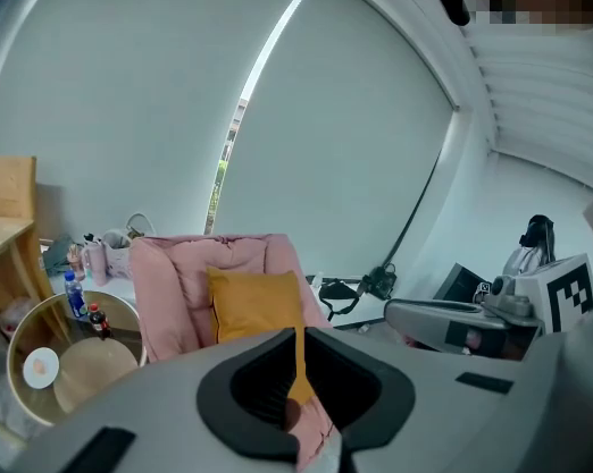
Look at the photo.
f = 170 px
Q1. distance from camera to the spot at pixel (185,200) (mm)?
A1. 795 mm

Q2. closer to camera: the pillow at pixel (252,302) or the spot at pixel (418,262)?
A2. The pillow at pixel (252,302)

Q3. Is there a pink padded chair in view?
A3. Yes, there's a pink padded chair in front of the windows.

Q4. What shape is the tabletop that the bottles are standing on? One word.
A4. Round

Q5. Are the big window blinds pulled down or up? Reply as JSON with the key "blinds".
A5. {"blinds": "down"}

